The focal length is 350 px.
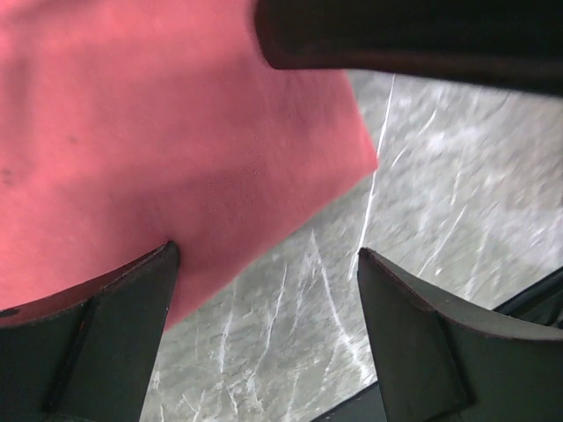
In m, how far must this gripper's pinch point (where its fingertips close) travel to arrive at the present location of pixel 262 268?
0.049

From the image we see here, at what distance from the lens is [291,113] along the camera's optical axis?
0.547 feet

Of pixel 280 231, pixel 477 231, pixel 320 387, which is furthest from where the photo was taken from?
pixel 477 231

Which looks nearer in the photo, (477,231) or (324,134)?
(324,134)

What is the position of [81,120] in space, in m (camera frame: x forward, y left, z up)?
(0.126, 0.073, 0.034)

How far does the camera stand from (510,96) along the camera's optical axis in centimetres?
24.2

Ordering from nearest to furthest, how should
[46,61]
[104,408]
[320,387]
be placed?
[104,408] < [46,61] < [320,387]

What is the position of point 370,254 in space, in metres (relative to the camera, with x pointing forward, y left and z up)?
(0.133, -0.035, -0.016)

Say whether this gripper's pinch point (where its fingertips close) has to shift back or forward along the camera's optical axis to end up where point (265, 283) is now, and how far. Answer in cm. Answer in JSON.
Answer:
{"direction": "forward", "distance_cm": 5.0}

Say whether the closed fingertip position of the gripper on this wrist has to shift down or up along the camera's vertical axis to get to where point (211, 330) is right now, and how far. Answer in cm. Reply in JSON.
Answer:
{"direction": "down", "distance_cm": 4.8}

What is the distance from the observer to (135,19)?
0.127 metres

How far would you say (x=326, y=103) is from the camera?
176mm

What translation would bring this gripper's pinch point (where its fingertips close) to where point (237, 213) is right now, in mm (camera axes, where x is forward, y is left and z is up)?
(17, 15, 18)

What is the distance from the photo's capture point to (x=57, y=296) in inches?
3.52

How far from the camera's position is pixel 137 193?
0.142m

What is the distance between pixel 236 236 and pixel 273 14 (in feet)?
0.383

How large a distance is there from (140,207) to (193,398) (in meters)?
0.126

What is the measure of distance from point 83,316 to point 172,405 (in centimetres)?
14.7

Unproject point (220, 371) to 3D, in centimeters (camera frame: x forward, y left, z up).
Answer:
(20.4, 3.6, -9.4)

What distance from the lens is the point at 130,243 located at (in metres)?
0.146

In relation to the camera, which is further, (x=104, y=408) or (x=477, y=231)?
(x=477, y=231)

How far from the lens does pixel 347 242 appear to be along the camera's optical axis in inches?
8.54

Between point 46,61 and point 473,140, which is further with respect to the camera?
point 473,140

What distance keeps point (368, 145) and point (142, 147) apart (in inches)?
4.85

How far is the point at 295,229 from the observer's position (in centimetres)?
19.2

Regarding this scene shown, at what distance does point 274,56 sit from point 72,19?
0.092 metres

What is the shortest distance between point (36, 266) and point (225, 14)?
12.6cm
